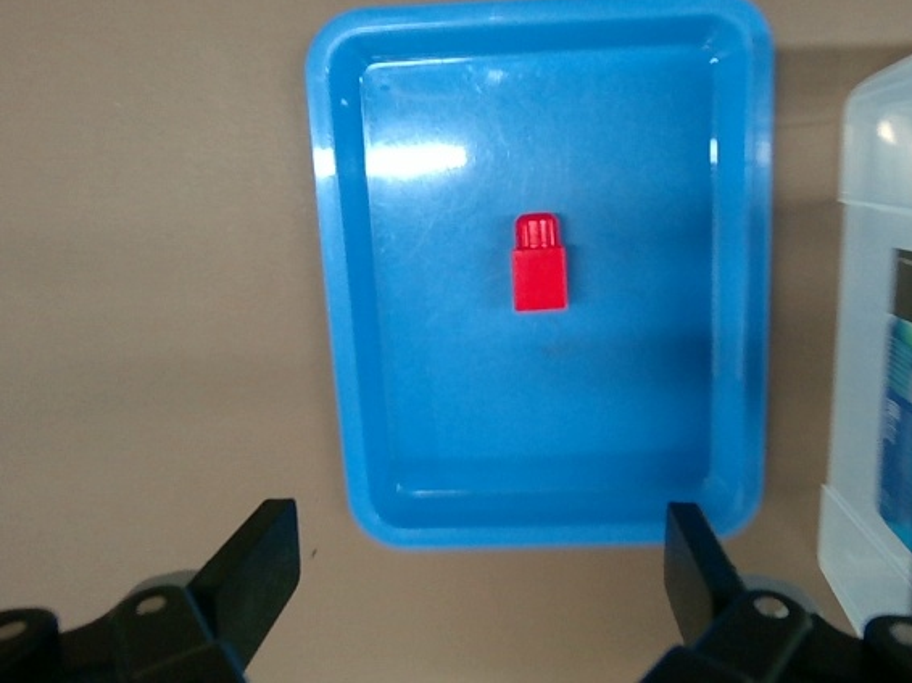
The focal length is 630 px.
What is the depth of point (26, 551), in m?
0.45
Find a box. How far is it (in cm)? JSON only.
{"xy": [911, 150], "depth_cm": 28.9}
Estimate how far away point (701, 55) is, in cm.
37.2
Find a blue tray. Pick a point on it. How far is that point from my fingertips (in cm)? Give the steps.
Where the fingertips would meet: pixel (481, 539), depth ≈ 16.4 cm
Blue tray: pixel (348, 314), depth ≈ 38.4 cm
Forward = object depth − fingertip depth = 38.4 − 16.4 = 22.0 cm
Right of the fingertips ≈ -9.5 cm
Down from the fingertips ≈ -5.5 cm
Total distance = √(forward² + right² + down²) = √(22.0² + (-9.5)² + (-5.5)²) = 24.6 cm
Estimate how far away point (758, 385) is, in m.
0.39
